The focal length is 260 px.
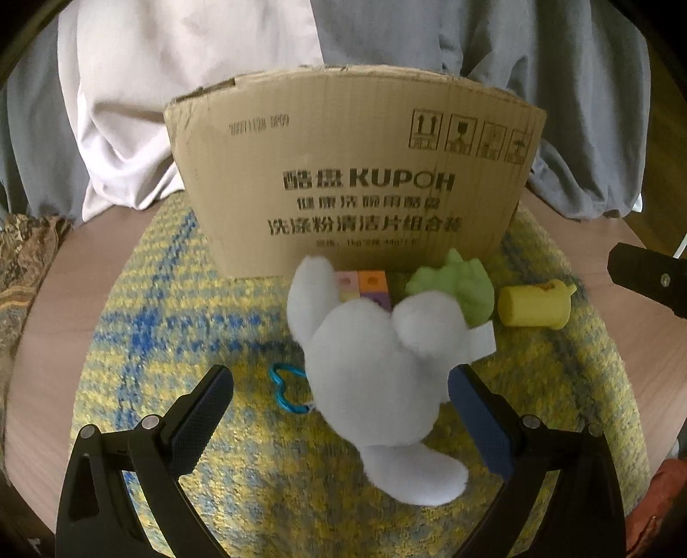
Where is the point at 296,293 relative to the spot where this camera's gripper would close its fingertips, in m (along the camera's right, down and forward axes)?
(-0.024, -0.034, 0.016)

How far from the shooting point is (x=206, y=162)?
4.94 inches

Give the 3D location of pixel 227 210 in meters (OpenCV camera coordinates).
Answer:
(-0.074, -0.052, 0.155)

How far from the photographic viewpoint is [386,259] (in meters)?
0.200

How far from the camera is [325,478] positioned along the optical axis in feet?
0.395

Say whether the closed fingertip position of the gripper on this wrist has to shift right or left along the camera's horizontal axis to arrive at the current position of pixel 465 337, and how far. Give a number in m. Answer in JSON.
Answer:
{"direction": "right", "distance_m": 0.060}

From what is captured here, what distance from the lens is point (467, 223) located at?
0.170 metres

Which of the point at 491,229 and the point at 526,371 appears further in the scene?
the point at 491,229

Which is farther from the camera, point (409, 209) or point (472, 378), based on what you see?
point (409, 209)

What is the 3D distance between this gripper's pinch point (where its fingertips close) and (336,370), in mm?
16

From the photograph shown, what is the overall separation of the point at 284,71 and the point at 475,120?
19.3 centimetres

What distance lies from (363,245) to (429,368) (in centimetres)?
10.4

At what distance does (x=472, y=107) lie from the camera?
4.06 inches

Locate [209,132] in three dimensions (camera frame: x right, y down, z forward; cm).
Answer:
(-7.1, -8.6, 11.1)

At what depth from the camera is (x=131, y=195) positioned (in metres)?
0.290

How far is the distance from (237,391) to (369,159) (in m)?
0.163

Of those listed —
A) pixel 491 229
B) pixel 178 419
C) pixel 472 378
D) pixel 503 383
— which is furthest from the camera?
pixel 491 229

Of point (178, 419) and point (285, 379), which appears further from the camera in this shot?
point (285, 379)

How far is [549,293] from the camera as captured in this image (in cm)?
15.5

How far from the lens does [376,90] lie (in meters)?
0.101

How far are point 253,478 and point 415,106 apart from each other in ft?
0.727

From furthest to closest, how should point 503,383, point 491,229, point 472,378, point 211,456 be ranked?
point 491,229 → point 503,383 → point 211,456 → point 472,378

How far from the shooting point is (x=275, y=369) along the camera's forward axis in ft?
0.506

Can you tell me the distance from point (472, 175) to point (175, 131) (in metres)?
0.178

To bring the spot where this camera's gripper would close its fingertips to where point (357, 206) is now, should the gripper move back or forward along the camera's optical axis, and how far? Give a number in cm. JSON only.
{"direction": "forward", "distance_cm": 2.9}

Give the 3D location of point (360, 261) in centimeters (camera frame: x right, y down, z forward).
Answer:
(1.5, -2.3, 20.0)

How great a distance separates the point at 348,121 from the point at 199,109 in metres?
0.080
